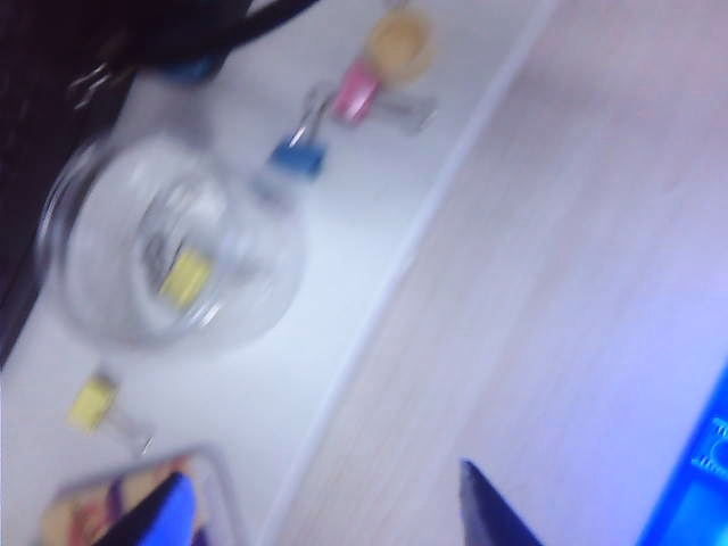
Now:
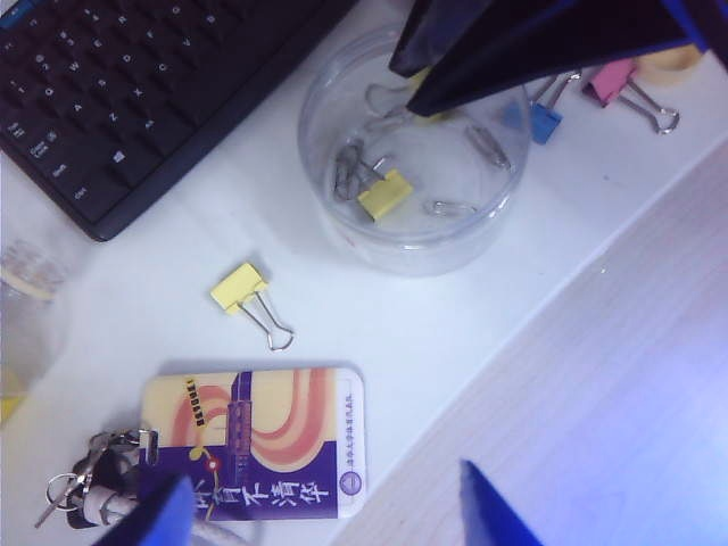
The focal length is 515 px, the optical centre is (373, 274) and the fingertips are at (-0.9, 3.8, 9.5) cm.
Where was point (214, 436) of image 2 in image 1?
out of view
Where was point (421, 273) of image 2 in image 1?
[245, 337]
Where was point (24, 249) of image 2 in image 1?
out of view
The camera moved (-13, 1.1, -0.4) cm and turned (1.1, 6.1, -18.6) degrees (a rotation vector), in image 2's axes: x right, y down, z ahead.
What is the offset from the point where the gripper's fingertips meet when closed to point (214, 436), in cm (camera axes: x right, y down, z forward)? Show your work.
Same point in image 1: out of view, so can't triangulate
Depth by eye ≈ 25.4 cm
Right of the camera = (x - centre x) * depth / focal length = (214 - 373) * 25.4 / 515 = -7.8 cm
Down from the camera = (y - centre y) * depth / focal length = (436 - 274) * 25.4 / 515 = 8.0 cm
Offset = (right, down, depth) - fingertips = (-7.8, 8.0, 25.4) - (-0.9, 3.8, 9.5) = (-6.9, 4.2, 15.9) cm
If I closed now, would that point be between the fingertips? no
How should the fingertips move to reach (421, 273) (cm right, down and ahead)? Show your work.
Same point in image 1: (245, 337)
Lens distortion: small
With the camera's turn undone = (245, 337) rotated by (-1.1, -6.1, 18.6) degrees = (170, 294)
Parallax in x = 170 - 421 = -251 px
Pixels from centre = 170 - 373 = -203 px
Depth = (focal length * move right - pixels from centre * move ahead) / parallax = (515 * (-13) - (-203) * (-0.4)) / (-251) = (-6695 - 81.2) / (-251) = -6776.2 / (-251) = 27.0 cm
Right of the camera = (x - centre x) * depth / focal length = (421 - 373) * 27.0 / 515 = 2.5 cm
Down from the camera = (y - centre y) * depth / focal length = (273 - 274) * 27.0 / 515 = -0.1 cm
Offset = (right, down, depth) - fingertips = (2.5, -0.1, 27.0) - (-0.9, 3.8, 9.5) = (3.4, -3.9, 17.5) cm
If I closed now, would that point be between the fingertips? no
